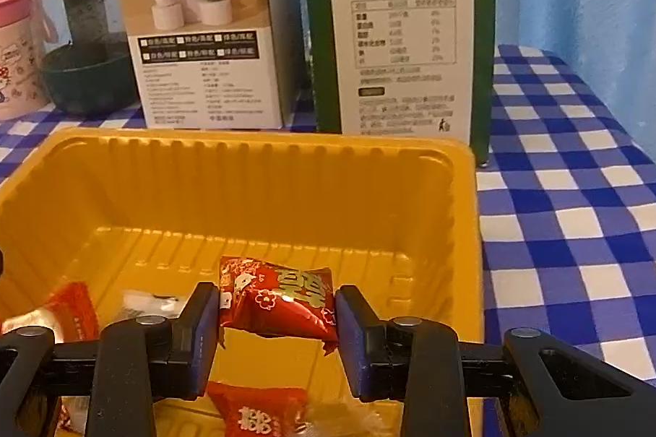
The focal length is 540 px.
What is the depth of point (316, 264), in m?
0.32
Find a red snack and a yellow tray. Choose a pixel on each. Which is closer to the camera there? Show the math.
Red snack: pixel (279, 294), depth: about 13.9 cm
Yellow tray: pixel (257, 142), depth: about 31.2 cm
Comparison: 13.9 < 31.2
Closer to the camera: red snack
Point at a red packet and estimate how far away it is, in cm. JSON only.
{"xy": [261, 413], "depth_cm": 21.3}
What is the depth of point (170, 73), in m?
0.47
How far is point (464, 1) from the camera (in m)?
0.33
